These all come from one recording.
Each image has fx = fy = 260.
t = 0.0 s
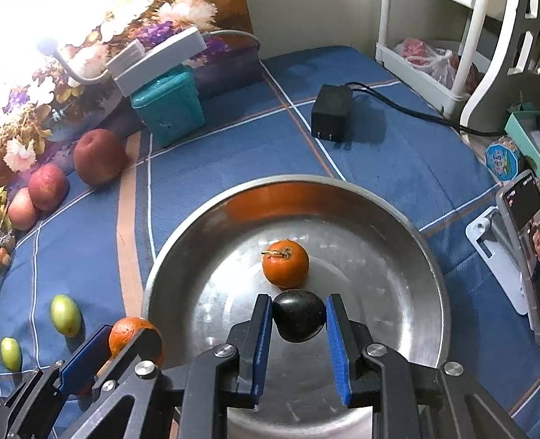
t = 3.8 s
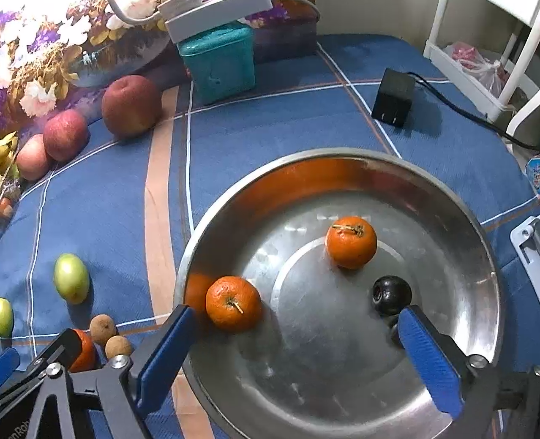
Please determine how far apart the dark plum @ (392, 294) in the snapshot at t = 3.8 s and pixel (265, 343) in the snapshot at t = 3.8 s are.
9.3 centimeters
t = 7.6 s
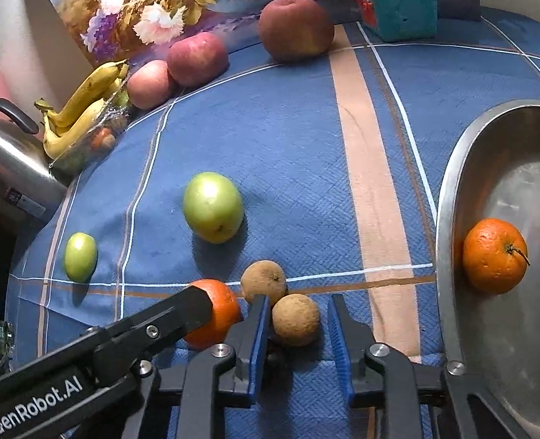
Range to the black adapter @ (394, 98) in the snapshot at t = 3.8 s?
21.8 centimeters
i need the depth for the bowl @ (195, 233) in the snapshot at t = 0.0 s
21.6 centimeters
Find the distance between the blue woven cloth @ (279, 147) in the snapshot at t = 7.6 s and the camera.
18.2 centimeters
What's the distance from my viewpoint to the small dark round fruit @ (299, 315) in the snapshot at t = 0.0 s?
11.3 centimeters
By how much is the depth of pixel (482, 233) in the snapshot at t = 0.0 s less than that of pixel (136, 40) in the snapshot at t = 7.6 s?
9.6 centimeters
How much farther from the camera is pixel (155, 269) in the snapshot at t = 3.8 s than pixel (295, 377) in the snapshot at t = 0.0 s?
2.7 centimeters
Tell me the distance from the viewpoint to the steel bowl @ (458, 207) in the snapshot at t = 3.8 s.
16.3 centimeters
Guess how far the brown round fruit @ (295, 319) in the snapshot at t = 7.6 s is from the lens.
11.2 centimeters
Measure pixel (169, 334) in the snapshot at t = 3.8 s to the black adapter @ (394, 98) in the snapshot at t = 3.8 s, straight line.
26.7 centimeters
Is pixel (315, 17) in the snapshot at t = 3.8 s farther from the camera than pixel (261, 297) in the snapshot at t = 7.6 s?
yes
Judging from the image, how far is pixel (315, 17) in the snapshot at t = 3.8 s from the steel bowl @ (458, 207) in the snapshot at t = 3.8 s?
31.1 centimeters
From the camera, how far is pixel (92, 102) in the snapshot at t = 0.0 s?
29.5 centimeters
